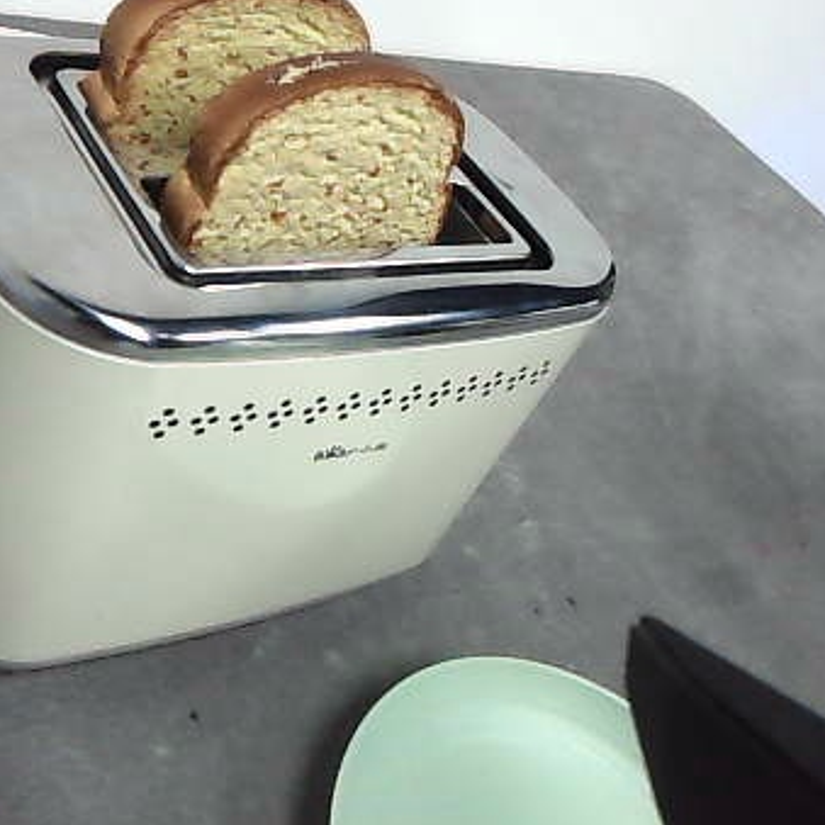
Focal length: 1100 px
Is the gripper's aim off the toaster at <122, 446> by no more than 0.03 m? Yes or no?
No.
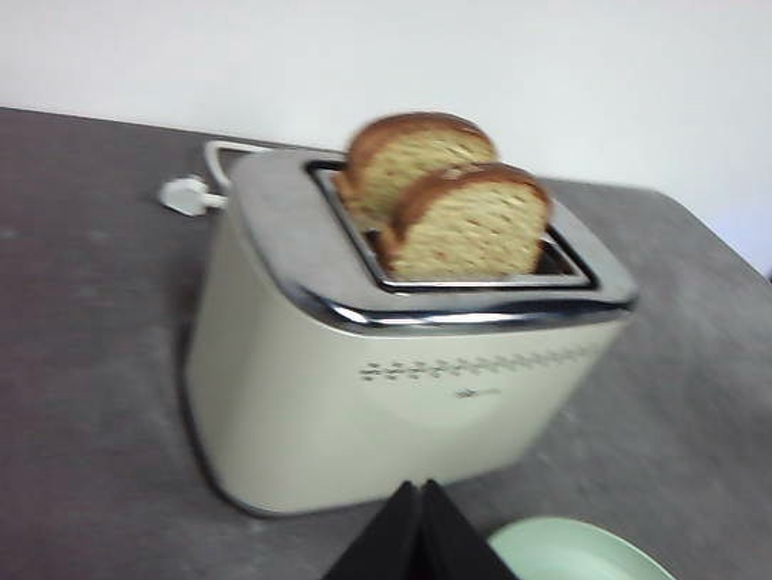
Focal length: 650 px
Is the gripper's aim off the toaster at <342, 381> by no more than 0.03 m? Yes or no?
No.
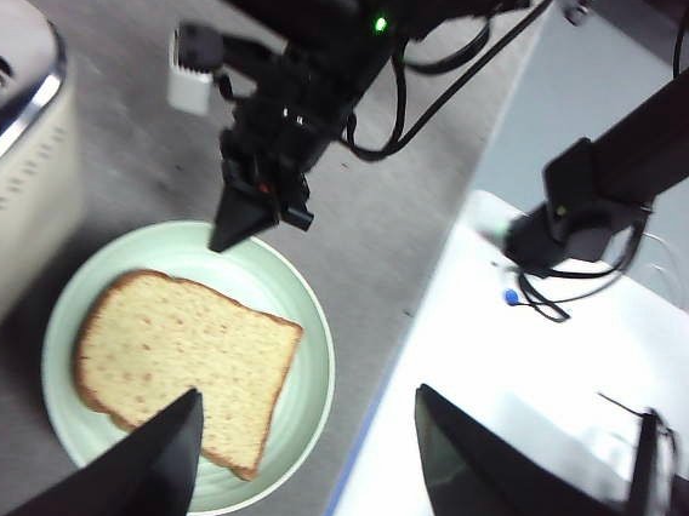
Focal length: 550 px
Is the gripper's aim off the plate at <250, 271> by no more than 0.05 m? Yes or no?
No.
